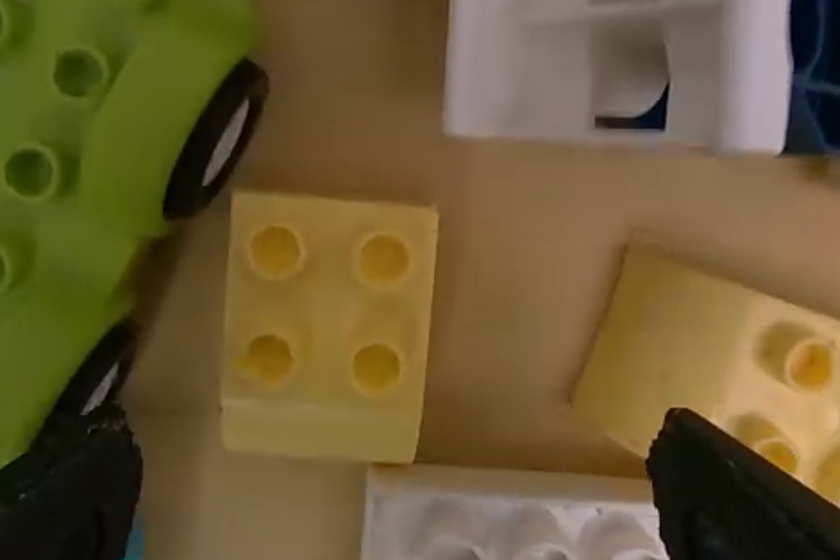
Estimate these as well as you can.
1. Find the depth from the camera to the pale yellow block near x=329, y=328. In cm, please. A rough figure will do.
11 centimeters
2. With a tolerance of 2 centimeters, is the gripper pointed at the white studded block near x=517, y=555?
No
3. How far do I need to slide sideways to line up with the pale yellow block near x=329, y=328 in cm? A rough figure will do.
Left by 1 centimeter
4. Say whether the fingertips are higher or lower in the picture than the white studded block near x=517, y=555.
Higher
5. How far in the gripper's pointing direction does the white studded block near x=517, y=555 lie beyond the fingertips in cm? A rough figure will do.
1 centimeter
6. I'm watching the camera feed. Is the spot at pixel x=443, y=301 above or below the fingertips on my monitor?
Above
